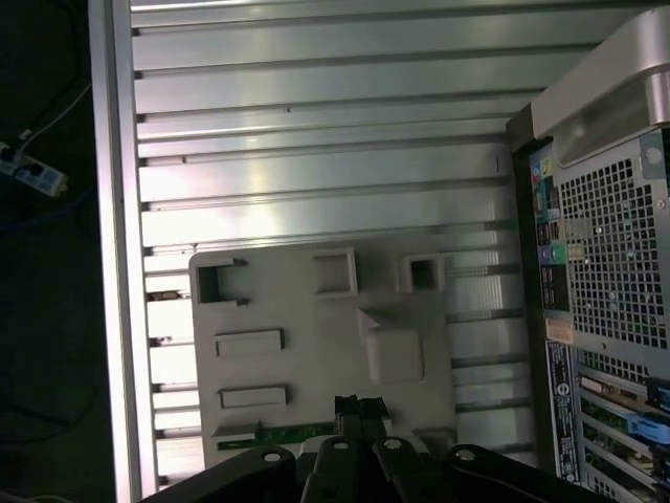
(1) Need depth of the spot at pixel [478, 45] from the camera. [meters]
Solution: 0.372 meters.
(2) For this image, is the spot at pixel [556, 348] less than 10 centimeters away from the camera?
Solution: No.
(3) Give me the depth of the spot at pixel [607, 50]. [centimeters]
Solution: 23.1 centimeters.
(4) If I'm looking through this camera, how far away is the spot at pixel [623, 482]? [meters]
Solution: 0.292 meters.
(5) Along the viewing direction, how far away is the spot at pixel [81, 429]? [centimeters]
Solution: 114.7 centimeters.
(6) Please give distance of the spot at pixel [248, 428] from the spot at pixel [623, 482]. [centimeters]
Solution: 28.1 centimeters.
